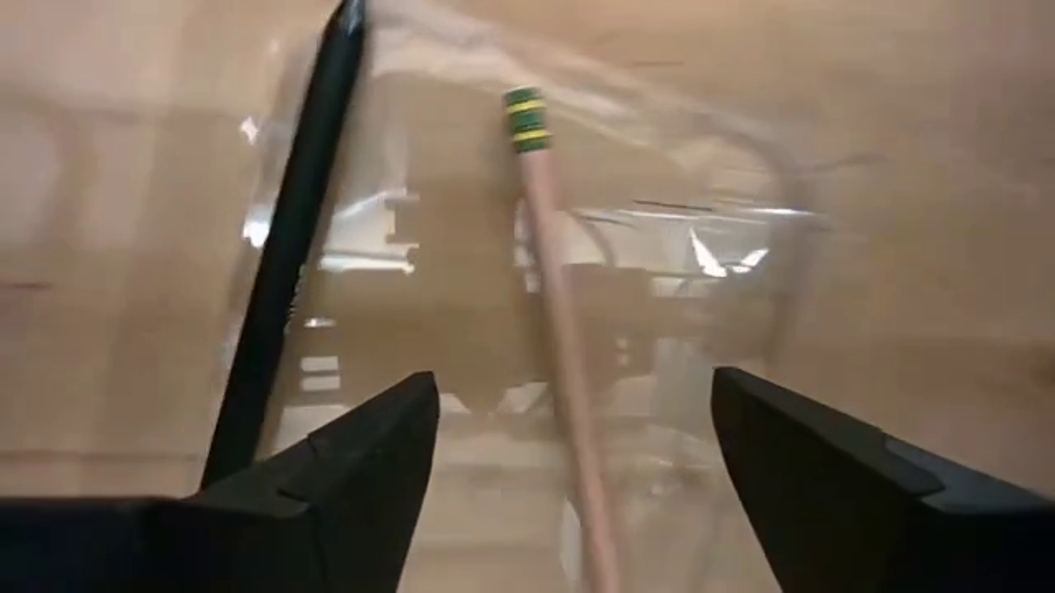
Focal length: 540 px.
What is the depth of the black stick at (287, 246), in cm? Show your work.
Real size: about 1.1 cm
Opposite edges: (266, 240), (309, 252)
Size in the image = sqrt((309 - 266)^2 + (252 - 240)^2) = 45 px
Distance = focal length * real size / size in the image = 540 * 1.1 / 45 = 13.2 cm
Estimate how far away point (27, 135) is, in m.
0.125
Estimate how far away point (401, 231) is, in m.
0.141
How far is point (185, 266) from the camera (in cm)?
13.4
